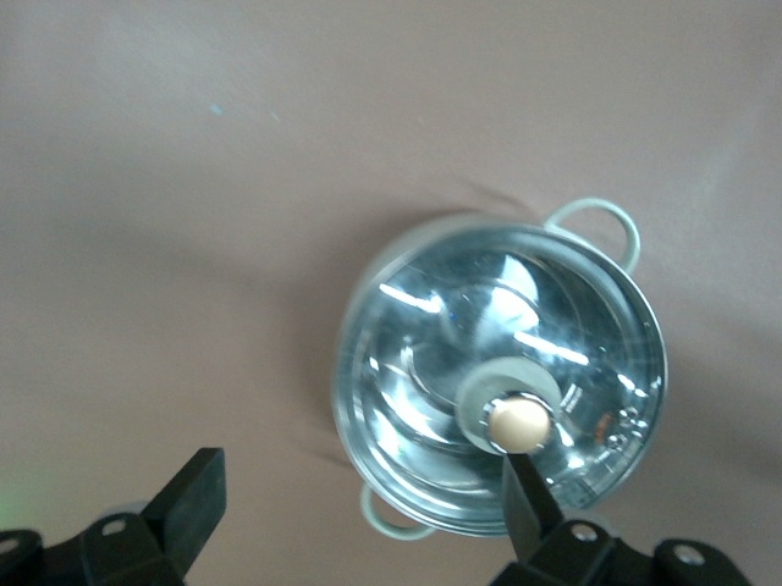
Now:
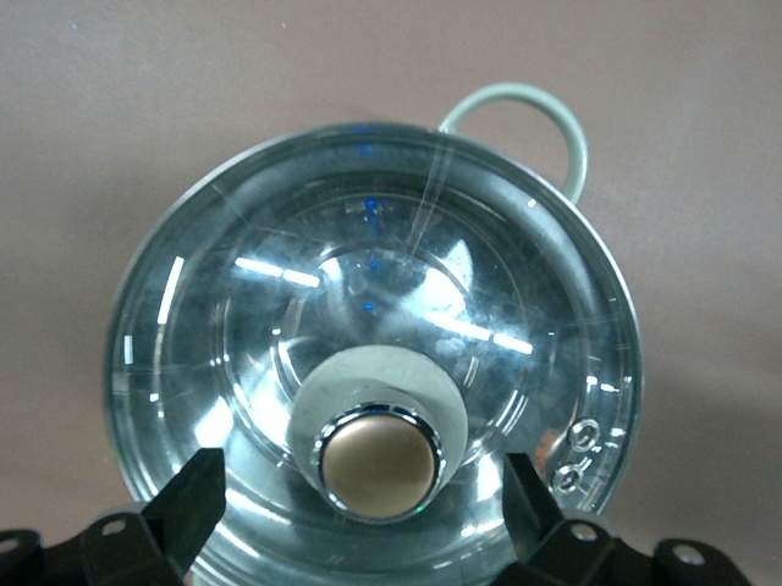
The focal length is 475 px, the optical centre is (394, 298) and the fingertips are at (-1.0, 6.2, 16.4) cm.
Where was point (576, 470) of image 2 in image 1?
[621, 438]
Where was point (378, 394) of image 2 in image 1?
[518, 387]
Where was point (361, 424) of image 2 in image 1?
[512, 402]
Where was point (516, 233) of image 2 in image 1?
[585, 284]
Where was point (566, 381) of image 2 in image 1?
[614, 384]
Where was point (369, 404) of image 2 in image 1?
[515, 392]
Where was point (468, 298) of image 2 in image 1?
[543, 321]
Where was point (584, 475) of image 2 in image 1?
[626, 442]
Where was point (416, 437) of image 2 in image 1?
[540, 410]
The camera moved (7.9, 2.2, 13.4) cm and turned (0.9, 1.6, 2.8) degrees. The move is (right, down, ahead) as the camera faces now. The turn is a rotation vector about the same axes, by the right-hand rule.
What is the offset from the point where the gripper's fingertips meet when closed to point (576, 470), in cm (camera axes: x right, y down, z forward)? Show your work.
Same point in image 1: (621, 438)
Lens distortion: small
Corrected for the turn = (621, 438) rotated by (-0.9, -1.6, -2.8) degrees = (613, 433)
Shift in x = 613 - 576 = 37 px
Pixels from centre = 613 - 394 = 219 px
Depth = (focal length × move right - pixels from centre × move ahead) / shift = (475 × 7.9 - 219 × 13.4) / 37 = (3752.5 - 2934.6) / 37 = 817.9 / 37 = 22.1 cm
Right of the camera = (x - centre x) × depth / focal length = (576 - 394) × 22.1 / 475 = 8.5 cm
Down from the camera = (y - centre y) × depth / focal length = (470 - 298) × 22.1 / 475 = 8.0 cm
From the fingertips = (right, down, depth) - fingertips = (8.5, 8.0, 22.1) - (-1.0, 6.2, 16.4) = (9.5, 1.8, 5.7) cm
Would the fingertips close on that exact spot? no
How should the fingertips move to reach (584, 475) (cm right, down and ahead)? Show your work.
Same point in image 1: (626, 442)
Lens distortion: small
Corrected for the turn = (626, 442) rotated by (-0.9, -1.6, -2.8) degrees = (618, 437)
Shift in y = 437 - 475 = -38 px
Pixels from centre = 437 - 298 = 139 px
Depth = (focal length × move down - pixels from centre × move ahead) / shift = (475 × 2.2 - 139 × 13.4) / (-38) = (1045 - 1862.6) / (-38) = -817.6 / (-38) = 21.5 cm
Right of the camera = (x - centre x) × depth / focal length = (584 - 394) × 21.5 / 475 = 8.6 cm
Down from the camera = (y - centre y) × depth / focal length = (475 - 298) × 21.5 / 475 = 8.0 cm
From the fingertips = (right, down, depth) - fingertips = (8.6, 8.0, 21.5) - (-1.0, 6.2, 16.4) = (9.6, 1.8, 5.1) cm
Would the fingertips close on that exact spot? no
